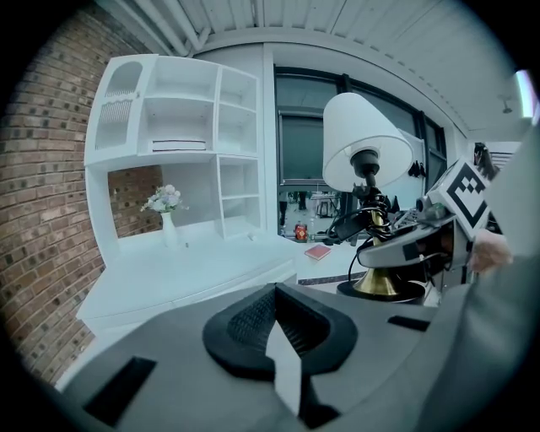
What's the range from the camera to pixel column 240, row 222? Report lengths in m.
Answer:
Around 1.016 metres
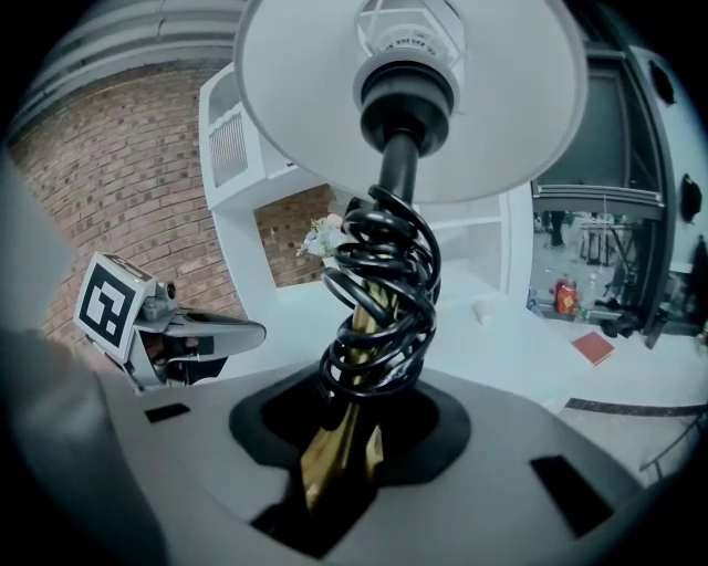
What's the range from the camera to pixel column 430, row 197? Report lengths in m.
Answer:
Around 0.139 metres
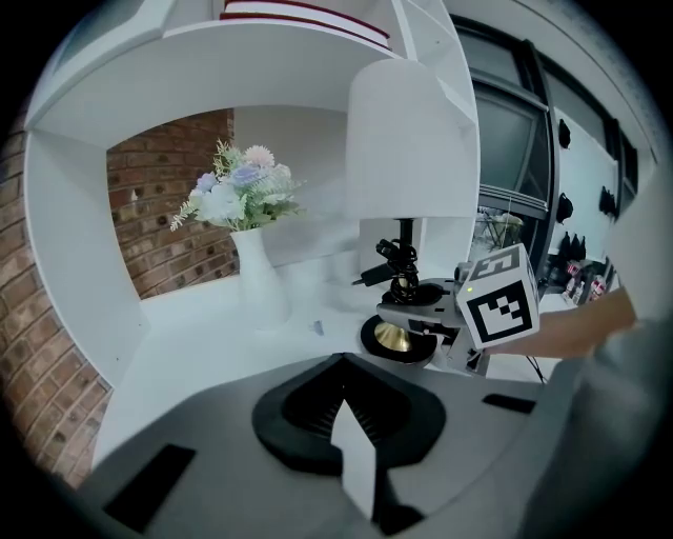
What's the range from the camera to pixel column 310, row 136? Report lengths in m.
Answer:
Around 0.575 metres
